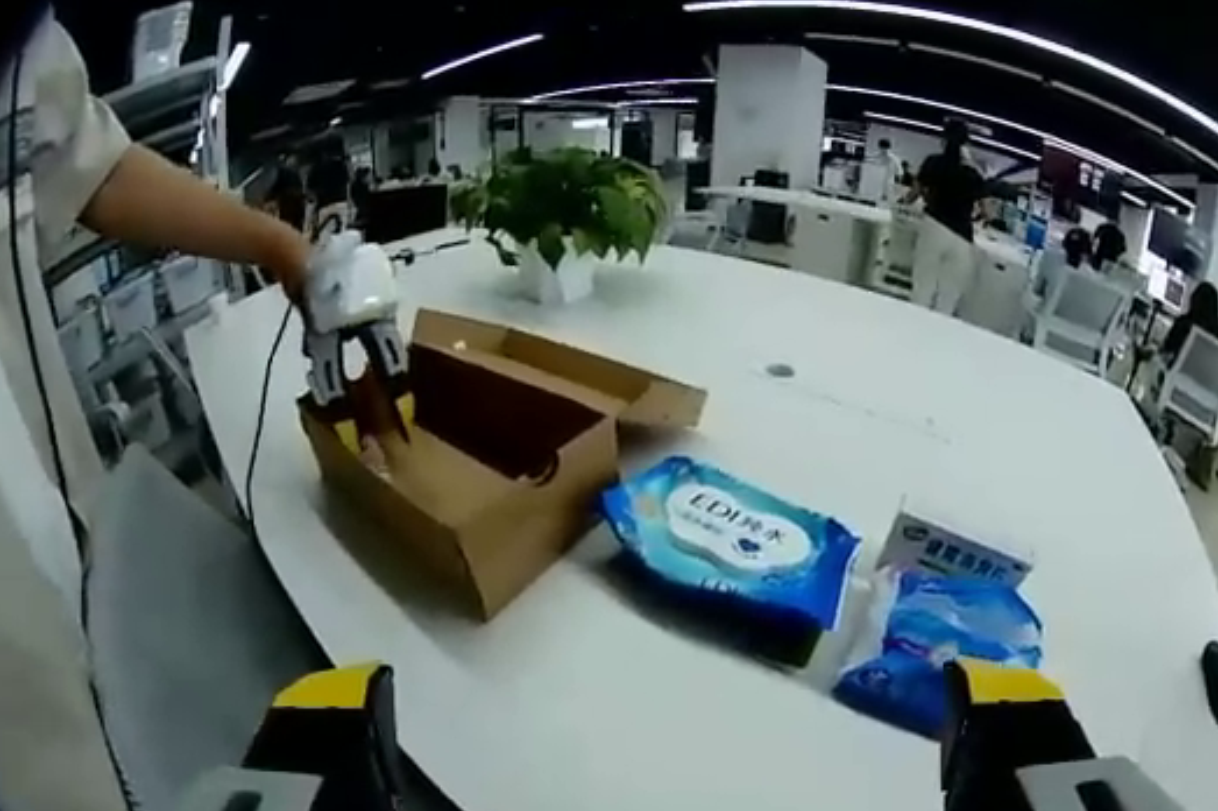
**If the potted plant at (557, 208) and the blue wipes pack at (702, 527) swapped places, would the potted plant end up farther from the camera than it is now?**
No

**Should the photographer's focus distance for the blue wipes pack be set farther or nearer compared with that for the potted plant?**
Nearer

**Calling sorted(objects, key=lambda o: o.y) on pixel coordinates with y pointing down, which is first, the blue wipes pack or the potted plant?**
The potted plant

